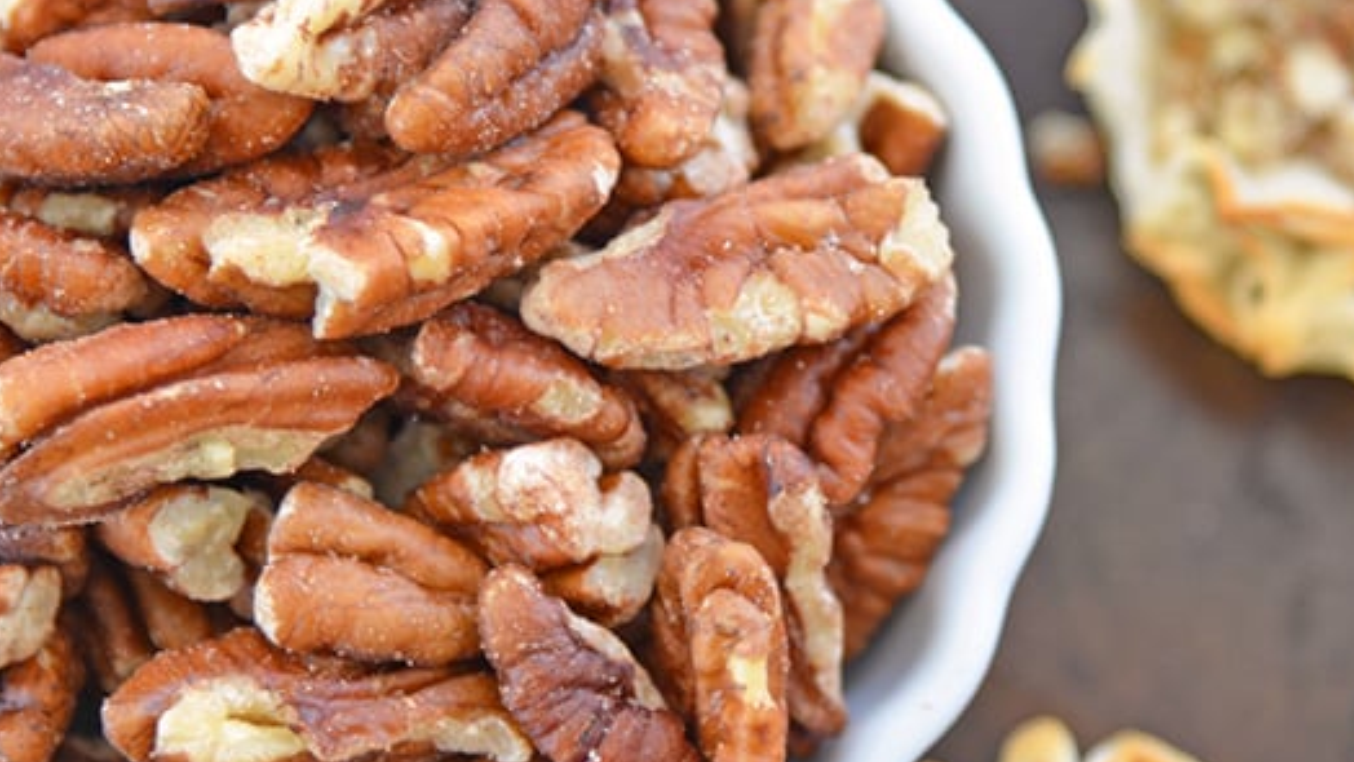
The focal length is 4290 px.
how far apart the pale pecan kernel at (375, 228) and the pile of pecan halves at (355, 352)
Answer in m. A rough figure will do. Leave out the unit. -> 0.01
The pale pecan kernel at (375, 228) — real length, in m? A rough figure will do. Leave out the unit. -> 0.03
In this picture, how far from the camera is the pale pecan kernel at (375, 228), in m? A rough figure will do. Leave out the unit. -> 0.24
